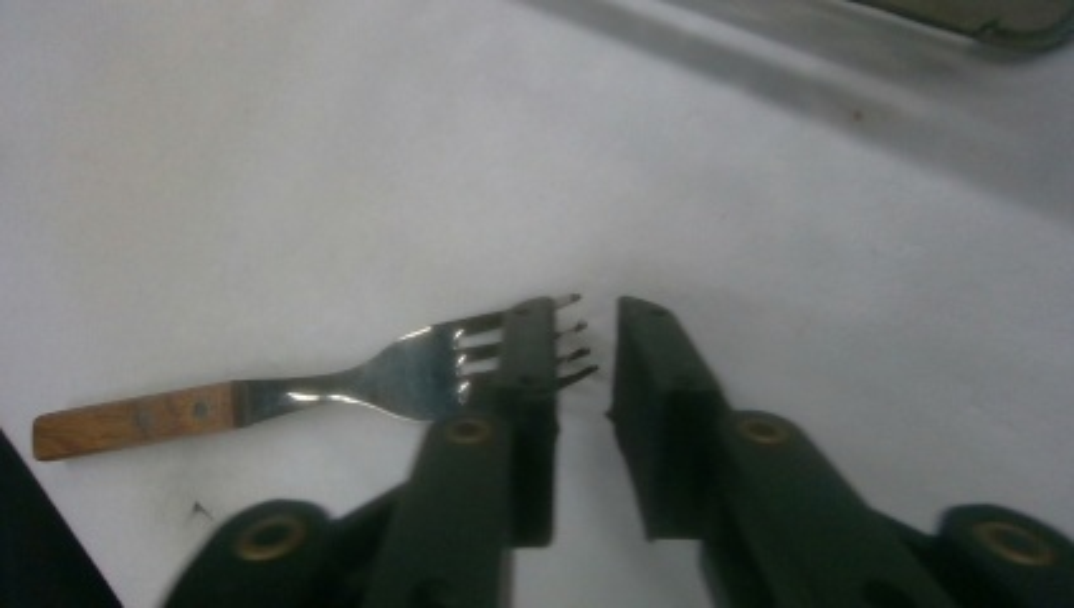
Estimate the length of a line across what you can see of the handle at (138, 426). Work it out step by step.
Actual size ≈ 1.5 cm
Edges: (134, 397), (142, 445)
Size in pixels = sqrt((142 - 134)^2 + (445 - 397)^2) = 49 px
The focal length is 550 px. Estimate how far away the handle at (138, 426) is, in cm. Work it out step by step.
Depth = focal length * actual size / size in pixels = 550 * 1.5 / 49 = 16.8 cm
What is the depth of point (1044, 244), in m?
0.096
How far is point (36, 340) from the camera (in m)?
0.208
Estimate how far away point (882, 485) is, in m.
0.102
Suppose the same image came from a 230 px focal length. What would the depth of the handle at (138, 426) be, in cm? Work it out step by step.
Depth = focal length * actual size / size in pixels = 230 * 1.5 / 49 = 7.0 cm
